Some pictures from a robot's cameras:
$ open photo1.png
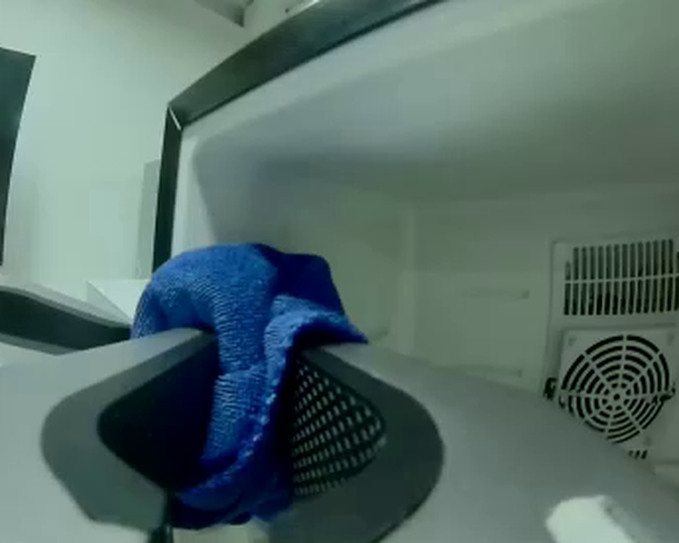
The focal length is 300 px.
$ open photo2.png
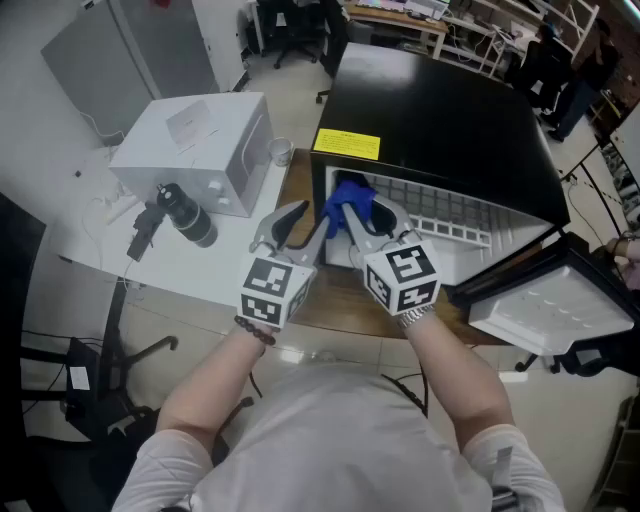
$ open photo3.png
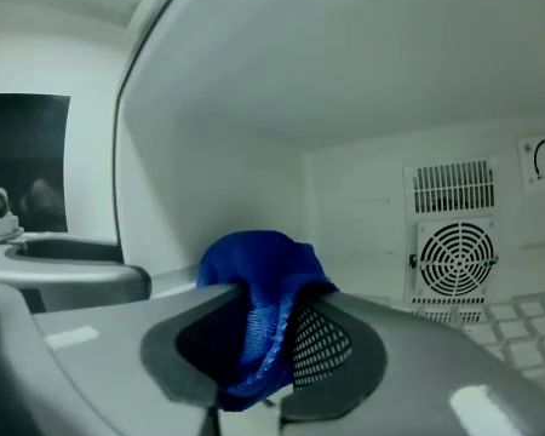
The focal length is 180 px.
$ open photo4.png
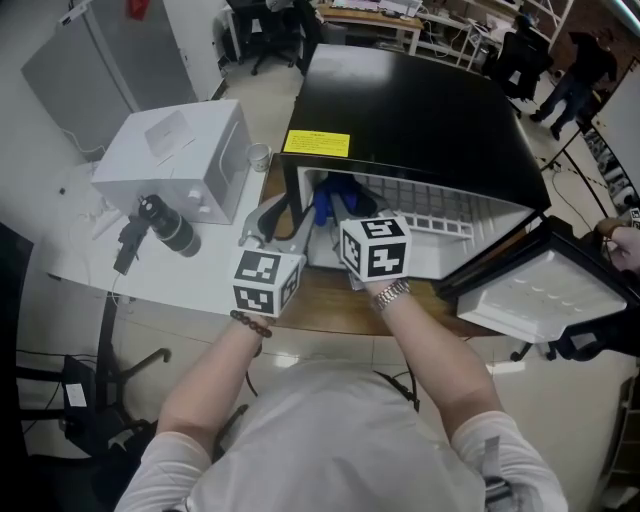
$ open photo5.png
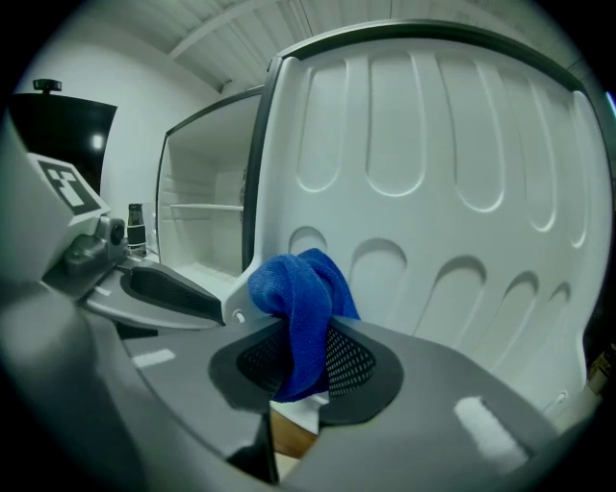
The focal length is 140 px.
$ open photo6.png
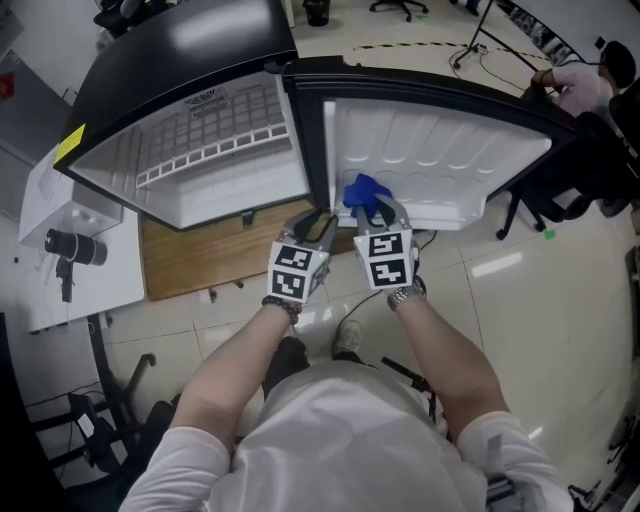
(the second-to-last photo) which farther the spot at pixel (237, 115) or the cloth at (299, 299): spot at pixel (237, 115)
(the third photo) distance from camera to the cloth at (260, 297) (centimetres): 9.8
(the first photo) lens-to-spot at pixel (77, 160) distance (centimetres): 94.0
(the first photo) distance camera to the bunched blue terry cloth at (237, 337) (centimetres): 10.2
